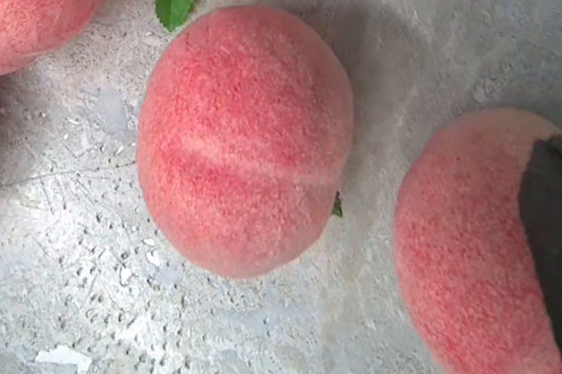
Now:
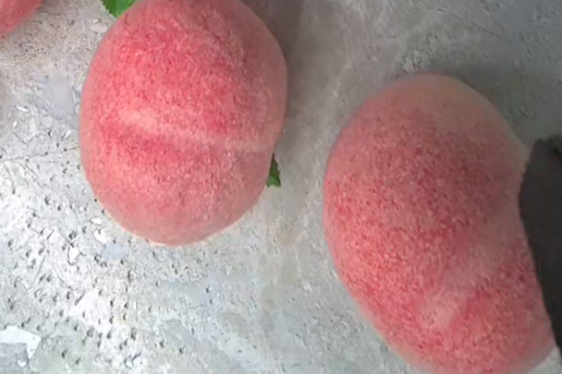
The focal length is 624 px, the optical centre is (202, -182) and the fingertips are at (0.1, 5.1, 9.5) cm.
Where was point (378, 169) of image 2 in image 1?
[461, 214]
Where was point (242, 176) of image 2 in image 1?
[310, 211]
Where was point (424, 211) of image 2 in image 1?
[514, 265]
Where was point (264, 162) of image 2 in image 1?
[331, 195]
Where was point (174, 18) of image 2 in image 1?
[238, 42]
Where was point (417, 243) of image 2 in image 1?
[506, 299]
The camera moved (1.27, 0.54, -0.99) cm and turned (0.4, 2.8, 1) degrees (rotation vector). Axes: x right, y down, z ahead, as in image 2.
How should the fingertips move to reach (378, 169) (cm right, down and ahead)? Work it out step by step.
Match in image 1: (461, 214)
Lens distortion: small
Corrected for the turn = (461, 214) rotated by (-0.4, -2.8, -1) degrees = (434, 208)
Disparity in x = 434 - 378 = 56 px
Pixels from centre = 434 - 202 = 232 px
Depth = (focal length * move right - pixels from centre * move ahead) / disparity = (624 * 1.27 - 232 * (-0.99)) / 56 = (792.48 - (-229.68)) / 56 = 1022.16 / 56 = 18.3 cm
Right of the camera ~ 5.1 cm
Down from the camera ~ 9.7 cm
From the fingertips = (right, down, depth) - fingertips = (5.1, 9.7, 18.3) - (0.1, 5.1, 9.5) = (5.0, 4.6, 8.8) cm
Between the fingers? no
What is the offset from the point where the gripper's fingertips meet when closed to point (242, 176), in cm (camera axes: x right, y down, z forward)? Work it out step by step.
Match in image 1: (310, 211)
Lens distortion: small
Corrected for the turn = (310, 211) rotated by (-0.4, -2.8, -1) degrees = (286, 212)
Disparity in x = 286 - 242 = 44 px
Pixels from centre = 286 - 202 = 84 px
Depth = (focal length * move right - pixels from centre * move ahead) / disparity = (624 * 1.27 - 84 * (-0.99)) / 44 = (792.48 - (-83.16)) / 44 = 875.64 / 44 = 19.9 cm
Right of the camera ~ 1.3 cm
Down from the camera ~ 10.7 cm
From the fingertips = (right, down, depth) - fingertips = (1.3, 10.7, 19.9) - (0.1, 5.1, 9.5) = (1.2, 5.6, 10.4) cm
Between the fingers? no
